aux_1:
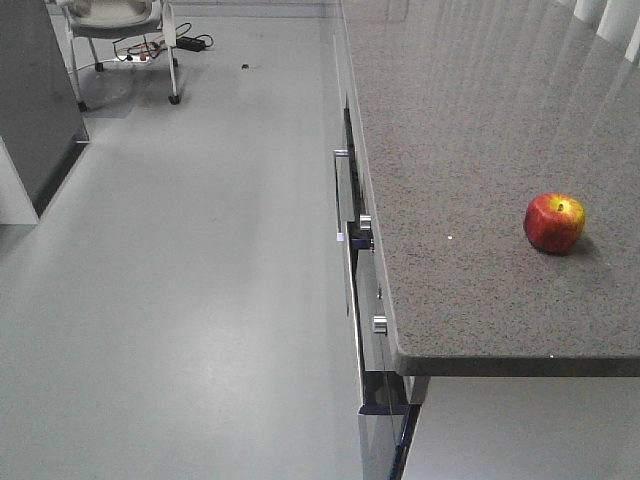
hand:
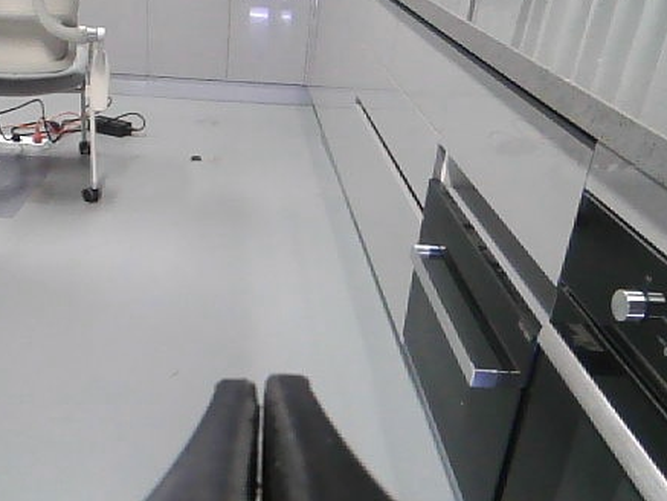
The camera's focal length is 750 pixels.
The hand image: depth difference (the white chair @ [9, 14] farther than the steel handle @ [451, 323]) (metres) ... 0.93
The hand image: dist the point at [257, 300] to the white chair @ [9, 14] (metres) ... 1.15
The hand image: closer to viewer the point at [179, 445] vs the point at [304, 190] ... point at [179, 445]
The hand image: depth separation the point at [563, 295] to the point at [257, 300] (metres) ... 1.12
